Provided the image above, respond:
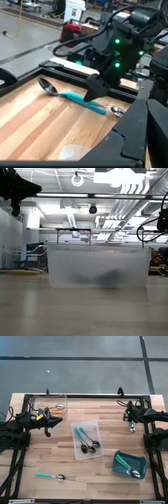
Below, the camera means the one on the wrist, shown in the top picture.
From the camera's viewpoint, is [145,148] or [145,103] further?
[145,103]

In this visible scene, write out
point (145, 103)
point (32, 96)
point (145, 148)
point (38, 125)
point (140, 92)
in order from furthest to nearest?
1. point (140, 92)
2. point (32, 96)
3. point (38, 125)
4. point (145, 103)
5. point (145, 148)

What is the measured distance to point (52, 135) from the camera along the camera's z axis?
51.2 centimetres

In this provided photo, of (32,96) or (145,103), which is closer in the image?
(145,103)

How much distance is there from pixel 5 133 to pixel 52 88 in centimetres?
20.7

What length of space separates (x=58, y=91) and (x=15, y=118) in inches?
6.97

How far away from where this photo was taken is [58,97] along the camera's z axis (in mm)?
660

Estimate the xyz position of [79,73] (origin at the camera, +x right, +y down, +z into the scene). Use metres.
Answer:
(-0.010, -0.033, 0.798)

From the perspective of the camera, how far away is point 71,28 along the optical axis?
11.609 ft

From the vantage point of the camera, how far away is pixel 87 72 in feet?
2.727

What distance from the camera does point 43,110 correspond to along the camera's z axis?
588mm

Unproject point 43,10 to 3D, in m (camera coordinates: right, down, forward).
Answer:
(-0.862, -1.612, 5.454)

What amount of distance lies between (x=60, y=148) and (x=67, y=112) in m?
0.131

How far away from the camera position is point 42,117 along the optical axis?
562 millimetres

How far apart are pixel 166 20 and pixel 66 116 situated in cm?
32.0

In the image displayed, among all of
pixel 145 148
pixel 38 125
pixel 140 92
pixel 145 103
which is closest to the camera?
pixel 145 148

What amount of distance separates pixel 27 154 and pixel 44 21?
5.153 meters

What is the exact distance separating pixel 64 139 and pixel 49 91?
188 millimetres

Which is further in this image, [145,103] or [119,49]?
[119,49]

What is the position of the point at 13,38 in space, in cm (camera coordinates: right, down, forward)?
(-106.5, -71.0, 394.7)

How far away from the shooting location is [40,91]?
0.671 m

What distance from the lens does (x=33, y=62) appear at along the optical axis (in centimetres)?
321.5

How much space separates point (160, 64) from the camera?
0.635 metres
